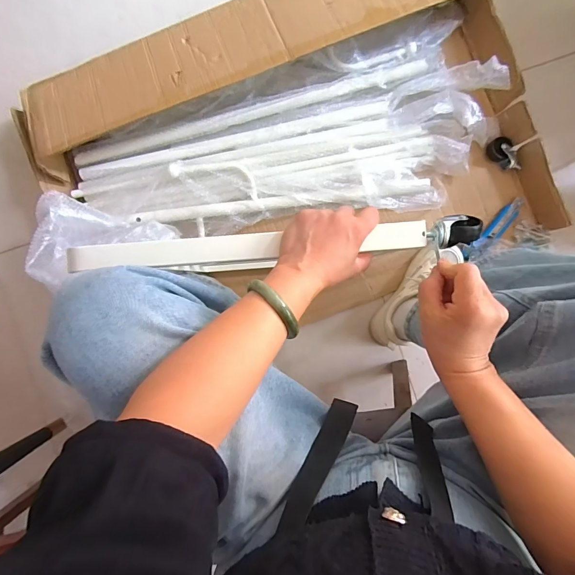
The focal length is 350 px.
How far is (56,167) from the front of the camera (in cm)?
70.6

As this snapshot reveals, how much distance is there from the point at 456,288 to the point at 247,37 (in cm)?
61.9

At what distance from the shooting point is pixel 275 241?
0.399 meters

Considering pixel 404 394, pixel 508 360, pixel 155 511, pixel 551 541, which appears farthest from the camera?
pixel 404 394

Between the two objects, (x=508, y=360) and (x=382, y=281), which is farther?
(x=382, y=281)

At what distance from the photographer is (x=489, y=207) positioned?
2.402ft

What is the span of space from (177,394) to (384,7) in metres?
0.744

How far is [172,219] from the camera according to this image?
0.732 meters

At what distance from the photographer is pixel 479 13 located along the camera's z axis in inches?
27.02

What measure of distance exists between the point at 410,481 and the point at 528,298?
0.244 meters

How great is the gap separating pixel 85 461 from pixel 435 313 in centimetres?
31.3

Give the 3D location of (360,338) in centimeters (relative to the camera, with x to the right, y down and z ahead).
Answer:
(15.9, 11.1, 76.2)

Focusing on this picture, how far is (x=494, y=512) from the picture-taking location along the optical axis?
1.123ft

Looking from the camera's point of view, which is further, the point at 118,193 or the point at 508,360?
the point at 118,193

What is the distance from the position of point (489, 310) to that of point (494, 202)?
52.1cm

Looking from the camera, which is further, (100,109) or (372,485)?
(100,109)

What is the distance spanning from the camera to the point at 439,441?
395mm

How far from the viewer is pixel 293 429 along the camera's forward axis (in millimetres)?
391

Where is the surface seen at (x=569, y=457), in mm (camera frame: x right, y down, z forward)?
(240, 144, 301)

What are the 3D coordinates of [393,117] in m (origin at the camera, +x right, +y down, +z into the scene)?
(0.209, -0.336, 0.687)

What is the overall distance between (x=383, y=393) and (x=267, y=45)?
72.3 centimetres

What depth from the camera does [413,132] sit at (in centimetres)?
69.9

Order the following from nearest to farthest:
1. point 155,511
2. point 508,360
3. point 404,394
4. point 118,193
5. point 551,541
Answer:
point 155,511 → point 551,541 → point 508,360 → point 404,394 → point 118,193
